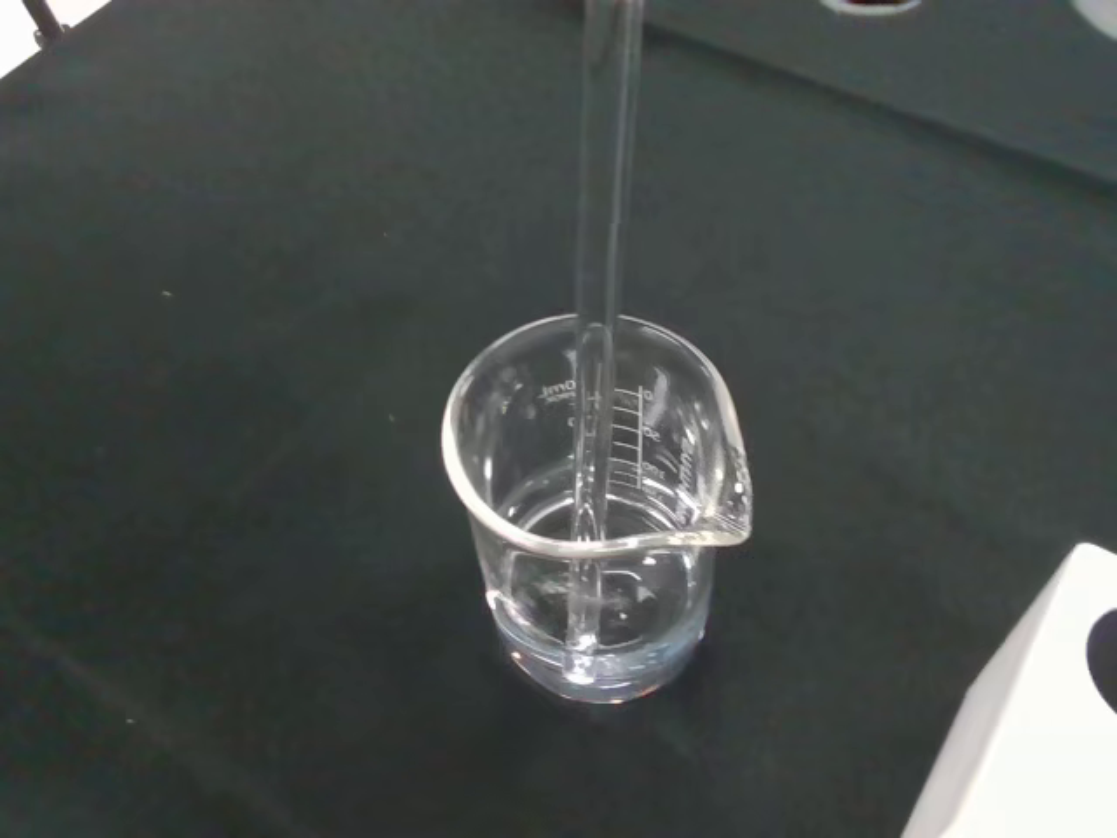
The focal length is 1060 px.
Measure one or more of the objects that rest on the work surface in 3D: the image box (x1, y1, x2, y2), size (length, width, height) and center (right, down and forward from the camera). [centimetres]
clear glass beaker: [442, 316, 752, 702], [6.6, 6.5, 9.8], [0.8, 3.0, 28.2] cm

